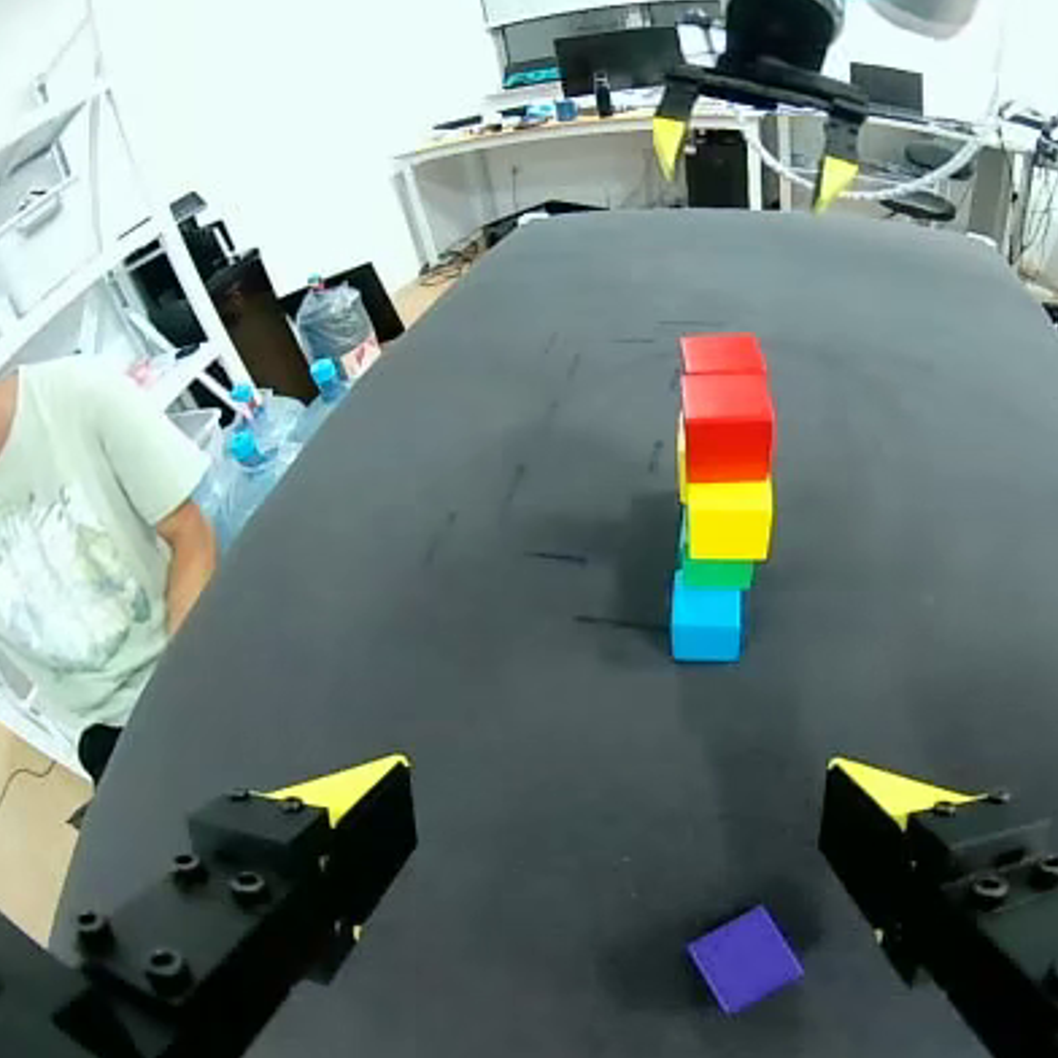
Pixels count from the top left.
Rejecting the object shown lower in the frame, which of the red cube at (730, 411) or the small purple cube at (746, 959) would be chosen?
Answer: The red cube.
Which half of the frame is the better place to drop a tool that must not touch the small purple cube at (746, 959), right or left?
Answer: Left.
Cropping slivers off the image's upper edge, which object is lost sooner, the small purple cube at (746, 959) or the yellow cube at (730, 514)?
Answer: The yellow cube.
